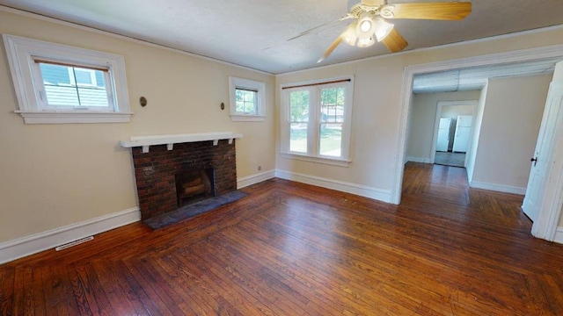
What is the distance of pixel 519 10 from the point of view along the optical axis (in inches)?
77.9

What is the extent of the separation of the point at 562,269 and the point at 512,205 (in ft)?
6.38

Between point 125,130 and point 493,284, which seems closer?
point 493,284

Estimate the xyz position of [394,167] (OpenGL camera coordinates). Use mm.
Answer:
(1915, -156, -3537)

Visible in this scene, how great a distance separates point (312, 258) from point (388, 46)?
2276 millimetres

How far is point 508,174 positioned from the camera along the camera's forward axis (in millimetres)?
4207

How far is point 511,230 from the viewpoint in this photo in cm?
276

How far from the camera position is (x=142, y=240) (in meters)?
2.55

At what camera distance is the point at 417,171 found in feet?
19.6

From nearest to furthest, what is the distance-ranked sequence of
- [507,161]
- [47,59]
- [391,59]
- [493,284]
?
[493,284] < [47,59] < [391,59] < [507,161]

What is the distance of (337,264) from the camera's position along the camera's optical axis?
2.13 meters

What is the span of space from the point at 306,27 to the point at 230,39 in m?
1.02

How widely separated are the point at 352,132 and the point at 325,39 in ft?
5.97

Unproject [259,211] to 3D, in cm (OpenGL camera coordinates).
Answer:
(-34, -86, -333)

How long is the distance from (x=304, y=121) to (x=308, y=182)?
1.37 m

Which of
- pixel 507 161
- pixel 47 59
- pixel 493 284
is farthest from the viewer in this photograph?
pixel 507 161

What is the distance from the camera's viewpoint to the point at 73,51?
231 cm

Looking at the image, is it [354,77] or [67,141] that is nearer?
[67,141]

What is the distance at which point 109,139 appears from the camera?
8.66ft

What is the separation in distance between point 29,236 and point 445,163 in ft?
31.4

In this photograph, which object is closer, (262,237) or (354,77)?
(262,237)

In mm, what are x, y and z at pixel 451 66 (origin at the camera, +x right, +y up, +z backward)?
(2365, 1277, -2900)

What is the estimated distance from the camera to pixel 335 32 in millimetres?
2465
